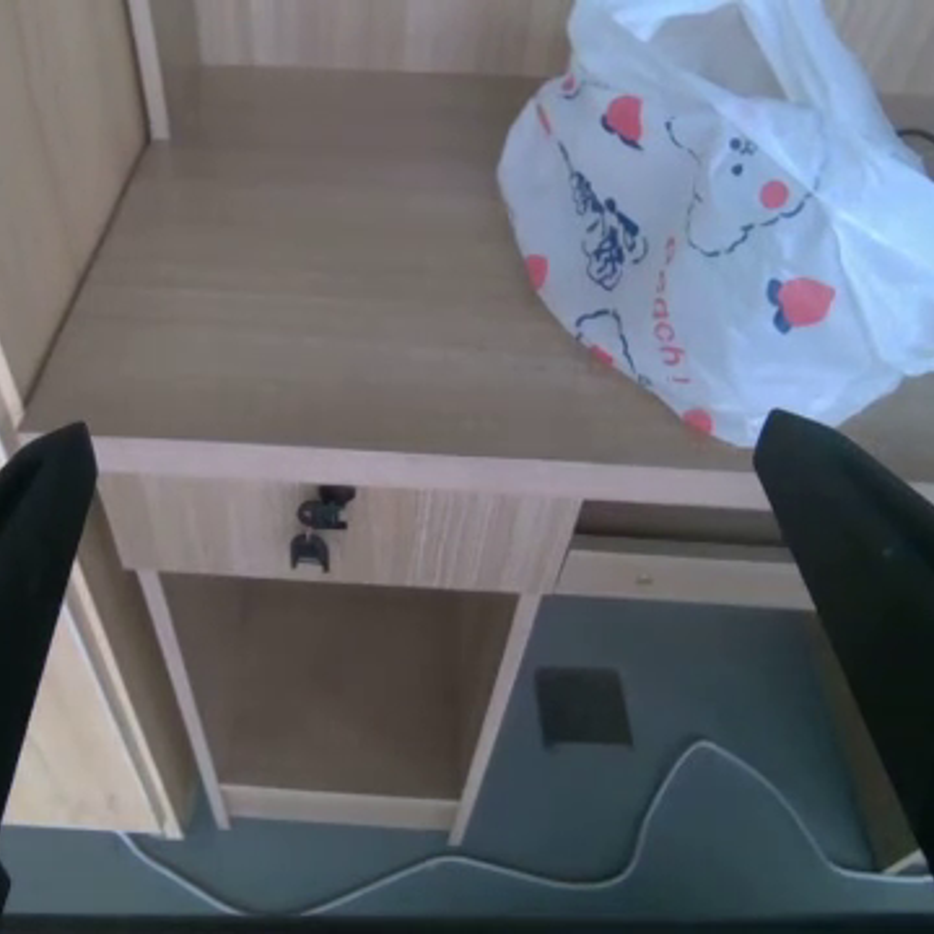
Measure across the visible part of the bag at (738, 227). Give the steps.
Physical span ≈ 17.0 cm
Opposite edges: (597, 354), (878, 104)
Span in the image = √((878 − 597)² + (354 − 104)²) = 376 px
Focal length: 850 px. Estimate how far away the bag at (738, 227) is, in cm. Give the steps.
Distance = focal length × physical span / span in the image = 850 × 17.0 / 376 = 38.4 cm
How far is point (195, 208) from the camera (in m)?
0.585
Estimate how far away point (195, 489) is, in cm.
49.3
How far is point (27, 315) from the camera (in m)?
0.464
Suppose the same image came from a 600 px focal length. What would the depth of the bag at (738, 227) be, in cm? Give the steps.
Distance = focal length × physical span / span in the image = 600 × 17.0 / 376 = 27.1 cm
